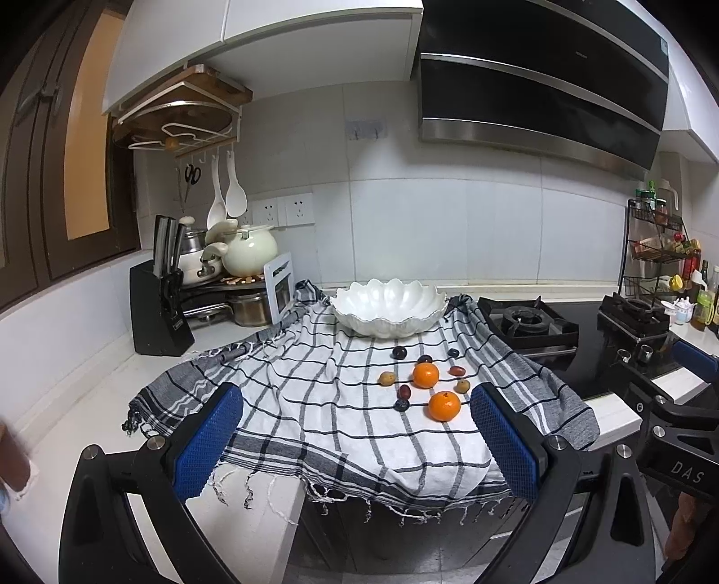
Input: what depth is the spot at (135, 417) at
Use m. Return JSON.
Output: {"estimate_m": 0.346}
Input: Which one is more in the foreground, the spot at (389, 148) or the spot at (399, 395)? Return JSON.
Output: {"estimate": "spot at (399, 395)"}
Input: Where along the depth axis is the spot at (170, 413), counting from the camera? Use m. Return JSON.
Output: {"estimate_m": 0.376}
